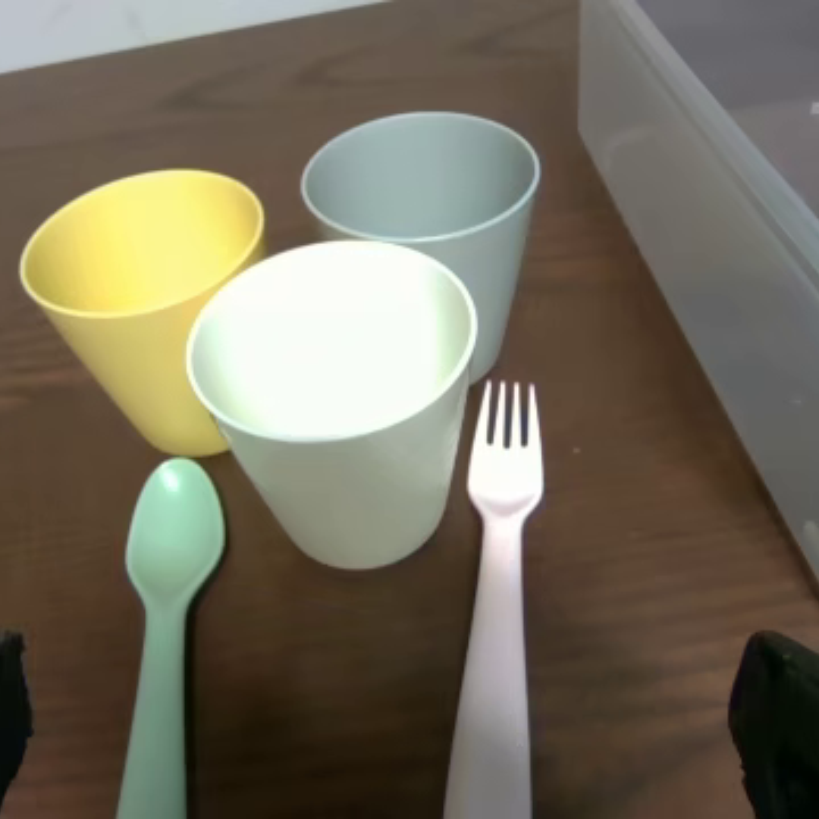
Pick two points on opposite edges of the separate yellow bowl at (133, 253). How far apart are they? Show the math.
Physical size ≈ 8.2 cm
Edges: (114, 402), (157, 171)
Size in pixels = √((157 − 114)² + (402 − 171)²) = 235 px
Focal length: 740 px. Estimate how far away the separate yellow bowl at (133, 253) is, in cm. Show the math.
Distance from the camera = focal length × physical size / size in pixels = 740 × 8.2 / 235 = 25.8 cm
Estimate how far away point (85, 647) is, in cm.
23.6
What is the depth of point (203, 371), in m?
0.20
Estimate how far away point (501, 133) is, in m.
0.25
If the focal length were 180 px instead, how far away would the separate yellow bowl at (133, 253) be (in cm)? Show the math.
Distance from the camera = focal length × physical size / size in pixels = 180 × 8.2 / 235 = 6.3 cm
